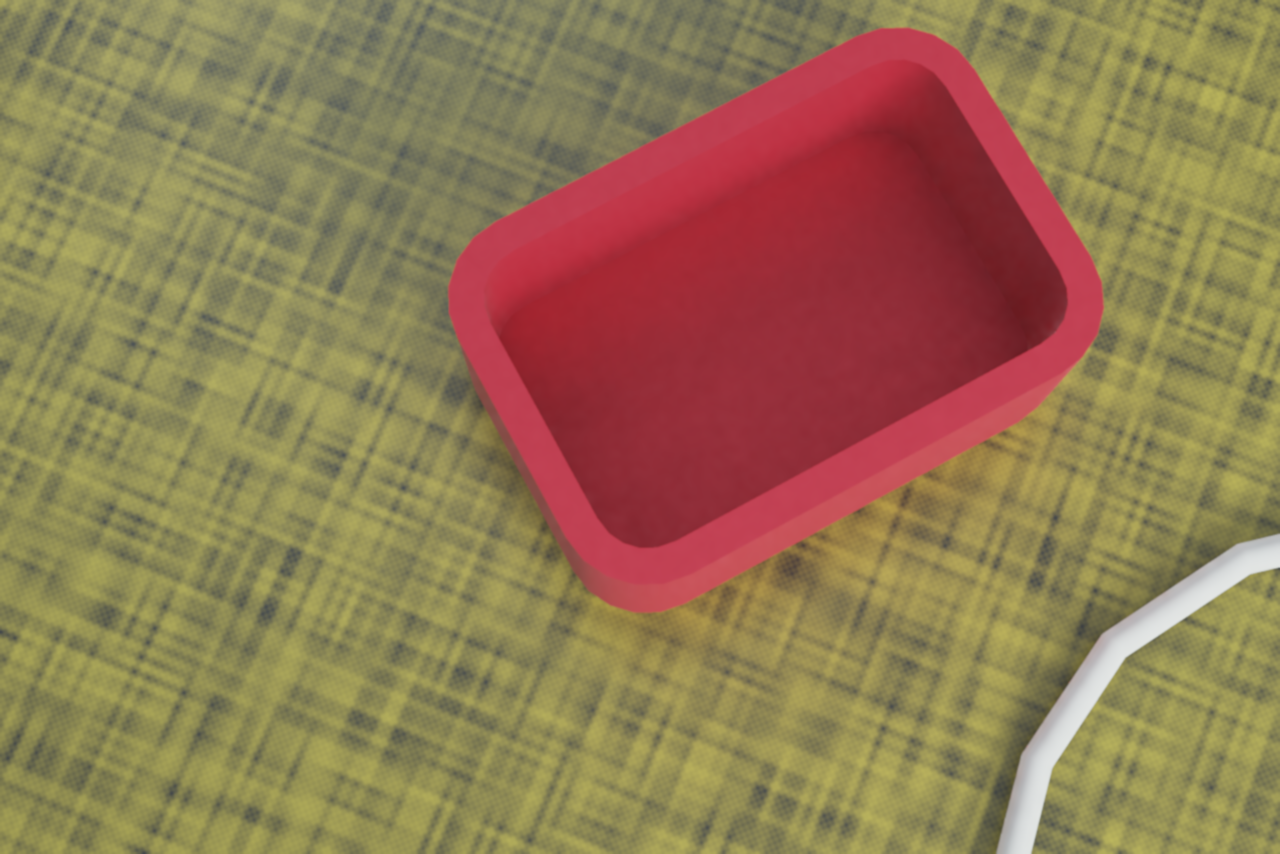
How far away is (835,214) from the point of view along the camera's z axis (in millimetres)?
356

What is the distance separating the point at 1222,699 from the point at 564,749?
0.379 ft

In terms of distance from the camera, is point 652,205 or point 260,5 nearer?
point 652,205

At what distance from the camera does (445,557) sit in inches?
13.59

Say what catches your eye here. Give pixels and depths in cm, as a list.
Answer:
- tray (772, 316): 35.2 cm

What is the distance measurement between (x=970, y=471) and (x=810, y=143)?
0.07 meters

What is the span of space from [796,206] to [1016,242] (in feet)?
0.14

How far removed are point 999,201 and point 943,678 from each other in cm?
8.4

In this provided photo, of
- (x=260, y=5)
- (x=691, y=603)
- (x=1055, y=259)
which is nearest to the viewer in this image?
(x=1055, y=259)

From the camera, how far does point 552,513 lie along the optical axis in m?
0.31

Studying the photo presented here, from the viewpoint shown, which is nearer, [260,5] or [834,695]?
[834,695]

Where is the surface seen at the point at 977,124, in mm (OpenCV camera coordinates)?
(56, -51, 325)

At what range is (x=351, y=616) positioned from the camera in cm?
34.3

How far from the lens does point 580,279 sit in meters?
0.35

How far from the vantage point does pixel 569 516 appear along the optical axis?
310 mm

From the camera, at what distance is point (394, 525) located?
0.35 metres

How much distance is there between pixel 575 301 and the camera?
1.156 feet

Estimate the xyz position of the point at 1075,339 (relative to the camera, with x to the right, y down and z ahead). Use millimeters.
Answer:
(71, -14, 317)
